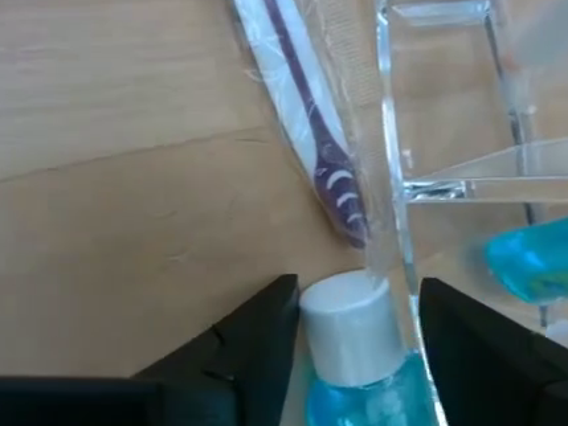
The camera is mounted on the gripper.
Give the depth of the spot at (77, 28) relative to the camera. (in centimeters) Digits only.
Answer:
7.2
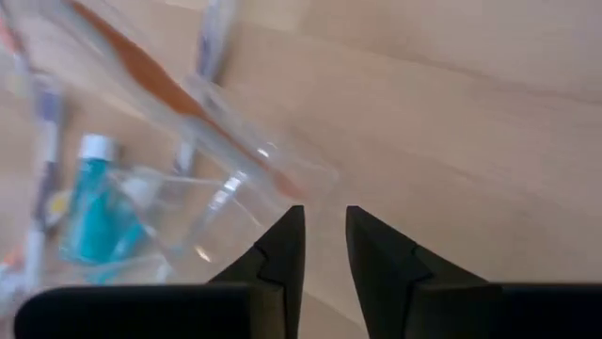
Give the depth of the spot at (258, 35) relative to the camera. (in centimeters) Digits only.
Answer:
20.2
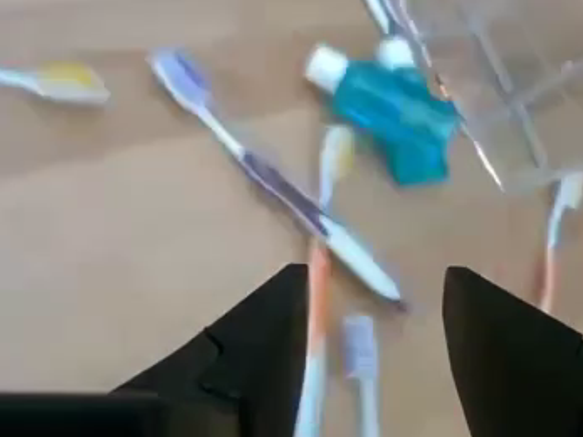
Give the depth of the spot at (73, 179) relative to the camera. (in centimeters) Digits only.
Answer:
25.1
